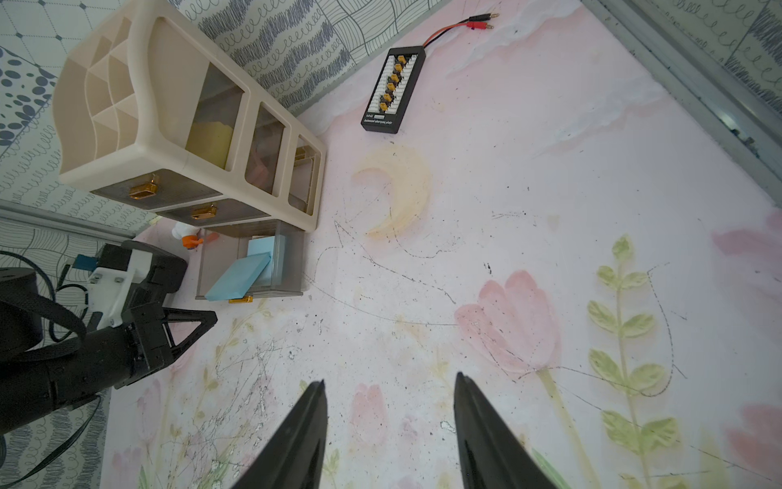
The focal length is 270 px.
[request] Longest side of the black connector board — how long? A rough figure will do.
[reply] 147 mm
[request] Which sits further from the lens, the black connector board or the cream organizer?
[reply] the black connector board
